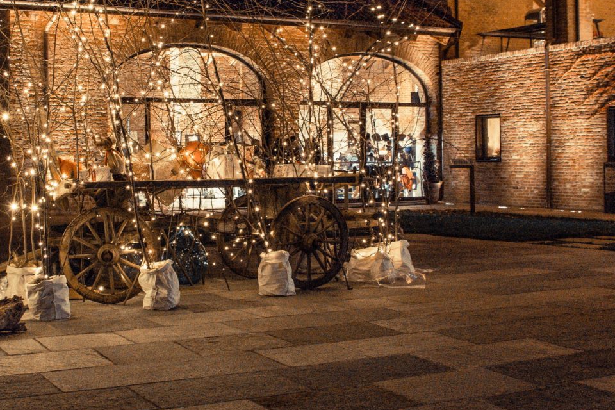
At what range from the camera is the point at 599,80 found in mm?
15875

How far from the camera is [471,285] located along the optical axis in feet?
24.1

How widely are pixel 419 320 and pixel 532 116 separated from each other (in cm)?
1211

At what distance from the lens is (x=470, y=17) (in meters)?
19.4

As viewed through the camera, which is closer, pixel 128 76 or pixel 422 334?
pixel 422 334

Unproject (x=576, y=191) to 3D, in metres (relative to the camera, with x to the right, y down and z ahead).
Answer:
(4.84, -0.26, 16.48)

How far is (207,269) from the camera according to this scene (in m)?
8.50

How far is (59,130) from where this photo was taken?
46.9 feet

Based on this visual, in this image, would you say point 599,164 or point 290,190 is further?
point 599,164

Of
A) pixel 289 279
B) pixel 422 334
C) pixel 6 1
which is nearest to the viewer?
pixel 422 334

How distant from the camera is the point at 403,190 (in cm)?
1854

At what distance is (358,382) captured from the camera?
14.0 ft

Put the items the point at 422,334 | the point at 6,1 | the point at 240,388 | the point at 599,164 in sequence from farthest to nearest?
the point at 599,164 > the point at 6,1 > the point at 422,334 > the point at 240,388

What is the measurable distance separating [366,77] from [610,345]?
13.8 m

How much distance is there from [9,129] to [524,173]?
496 inches

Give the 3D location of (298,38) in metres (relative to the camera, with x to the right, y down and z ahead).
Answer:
(-0.18, -3.24, 17.12)

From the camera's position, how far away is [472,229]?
12151 mm

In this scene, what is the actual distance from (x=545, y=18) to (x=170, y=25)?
283 inches

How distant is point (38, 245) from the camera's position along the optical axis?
770 cm

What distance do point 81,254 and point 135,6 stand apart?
5331 millimetres

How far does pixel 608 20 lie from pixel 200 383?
18.2m

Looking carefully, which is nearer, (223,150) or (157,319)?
(157,319)

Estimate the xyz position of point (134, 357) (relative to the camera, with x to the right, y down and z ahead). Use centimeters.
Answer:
(-92, 80, 473)
